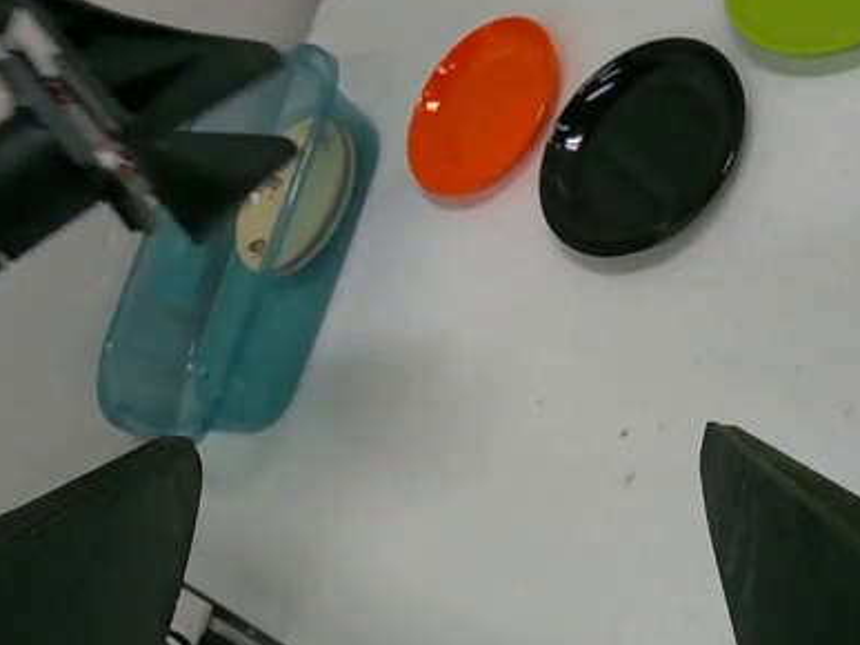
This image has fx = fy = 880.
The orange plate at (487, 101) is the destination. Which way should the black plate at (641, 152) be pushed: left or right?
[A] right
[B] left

B

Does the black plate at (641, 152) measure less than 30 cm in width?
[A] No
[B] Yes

B

